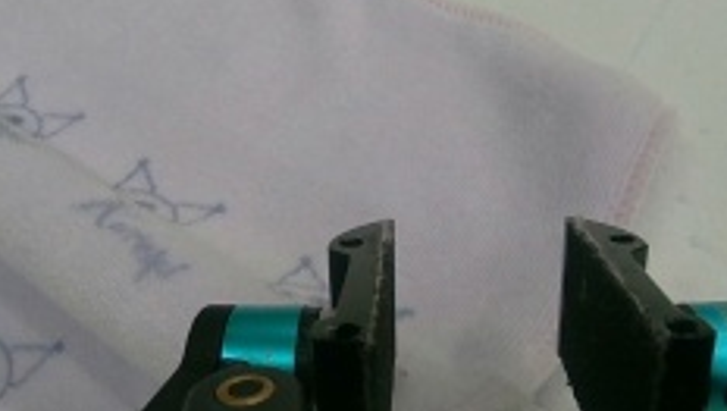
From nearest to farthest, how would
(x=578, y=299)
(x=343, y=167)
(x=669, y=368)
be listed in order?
(x=669, y=368) < (x=578, y=299) < (x=343, y=167)

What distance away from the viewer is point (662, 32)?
0.18 m

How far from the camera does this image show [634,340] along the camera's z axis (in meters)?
0.08

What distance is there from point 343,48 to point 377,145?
36 mm

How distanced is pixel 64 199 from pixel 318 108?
6.5 centimetres

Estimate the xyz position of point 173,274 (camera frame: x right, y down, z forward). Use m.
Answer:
(-0.039, 0.014, 0.143)

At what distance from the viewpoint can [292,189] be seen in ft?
0.55

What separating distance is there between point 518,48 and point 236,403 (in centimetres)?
14.1

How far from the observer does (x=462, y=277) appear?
144mm

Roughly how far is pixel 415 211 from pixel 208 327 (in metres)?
0.09

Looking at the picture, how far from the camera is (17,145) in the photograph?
176mm

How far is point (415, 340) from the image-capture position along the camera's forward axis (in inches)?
5.26

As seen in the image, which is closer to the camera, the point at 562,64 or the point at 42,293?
the point at 42,293

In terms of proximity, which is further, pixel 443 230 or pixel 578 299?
pixel 443 230

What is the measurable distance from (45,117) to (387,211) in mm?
99

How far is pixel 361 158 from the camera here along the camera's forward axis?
0.17 meters

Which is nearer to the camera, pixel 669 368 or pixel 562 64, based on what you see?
pixel 669 368

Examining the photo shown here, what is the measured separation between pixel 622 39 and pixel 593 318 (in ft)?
0.38

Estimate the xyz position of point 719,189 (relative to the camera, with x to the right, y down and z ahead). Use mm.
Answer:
(81, -4, 150)

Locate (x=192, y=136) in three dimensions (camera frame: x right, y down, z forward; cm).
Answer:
(-4.4, -1.8, 18.2)

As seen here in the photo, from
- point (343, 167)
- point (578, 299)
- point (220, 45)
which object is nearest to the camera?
point (578, 299)

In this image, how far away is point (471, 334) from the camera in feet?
0.43

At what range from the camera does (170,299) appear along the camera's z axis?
137mm
